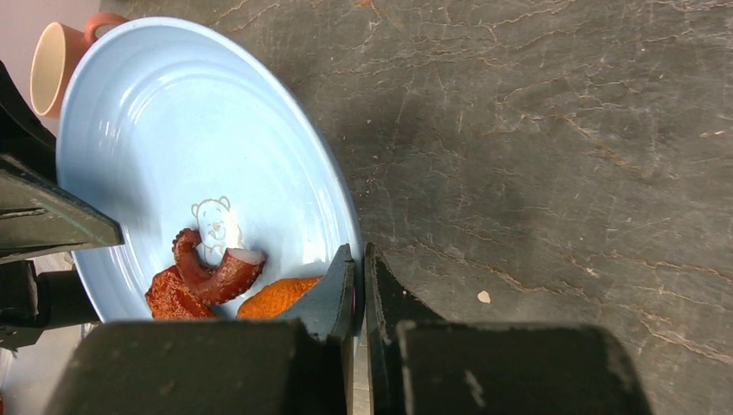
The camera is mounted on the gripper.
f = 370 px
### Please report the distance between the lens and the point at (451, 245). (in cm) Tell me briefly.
The depth of the point at (451, 245) is 22.0 centimeters.

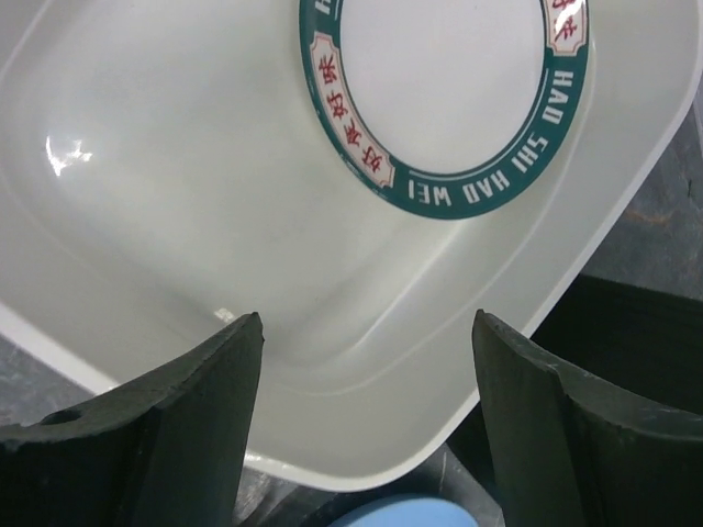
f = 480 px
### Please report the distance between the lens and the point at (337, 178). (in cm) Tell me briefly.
The depth of the point at (337, 178) is 27.8 centimeters.

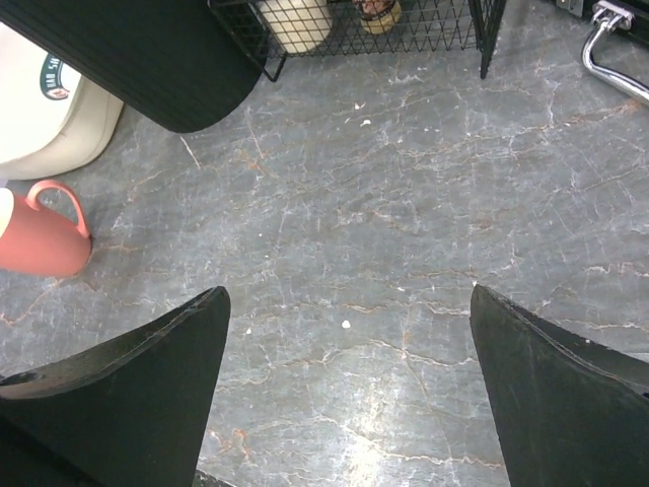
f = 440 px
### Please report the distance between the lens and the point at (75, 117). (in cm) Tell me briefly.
The depth of the point at (75, 117) is 56.3 centimeters.

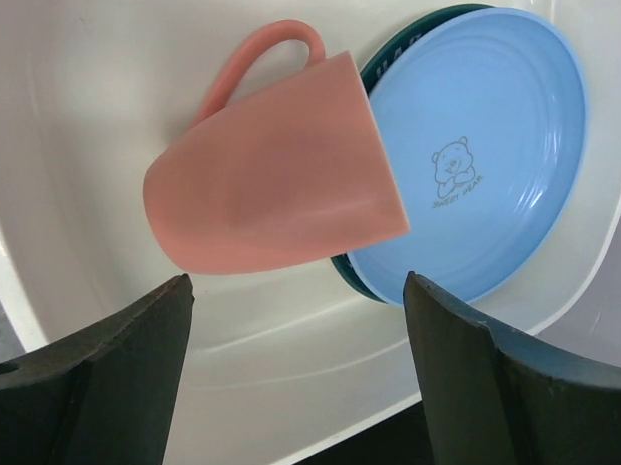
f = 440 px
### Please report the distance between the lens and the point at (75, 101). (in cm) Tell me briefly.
The depth of the point at (75, 101) is 19.3 centimeters.

